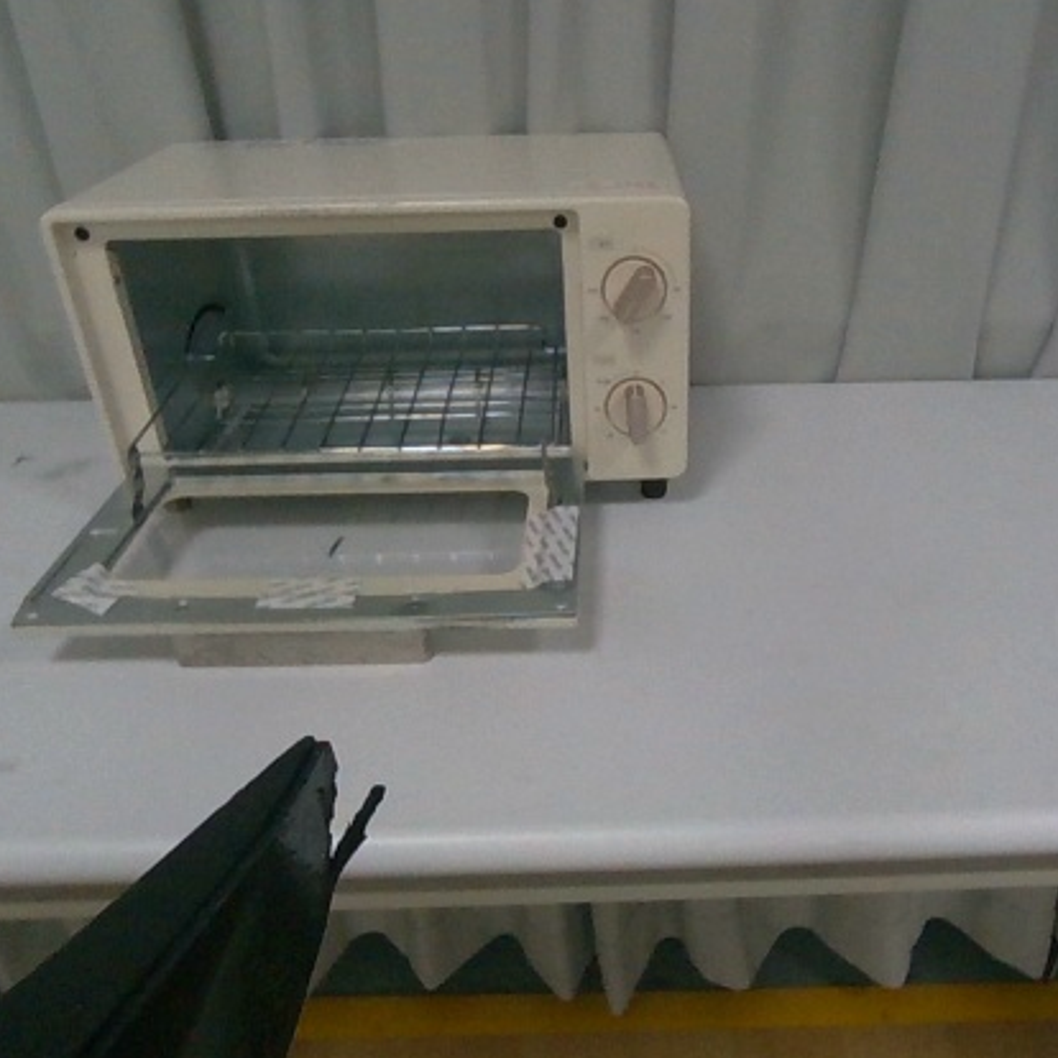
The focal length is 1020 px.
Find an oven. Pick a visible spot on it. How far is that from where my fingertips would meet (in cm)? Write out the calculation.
Where the fingertips would meet: pixel (704, 744), depth ≈ 10.0 cm
Oven: pixel (371, 356), depth ≈ 76.5 cm
Ahead = object depth - fingertip depth = 76.5 - 10.0 = 66.5 cm
Right of the fingertips ≈ -19.8 cm
Down from the fingertips ≈ -14.2 cm
Straight-line distance = sqrt(ahead^2 + right^2 + down^2) = sqrt(66.5^2 + (-19.8)^2 + (-14.2)^2) = 70.8 cm
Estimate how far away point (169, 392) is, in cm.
64.1
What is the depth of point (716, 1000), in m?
1.049
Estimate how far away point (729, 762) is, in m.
0.466
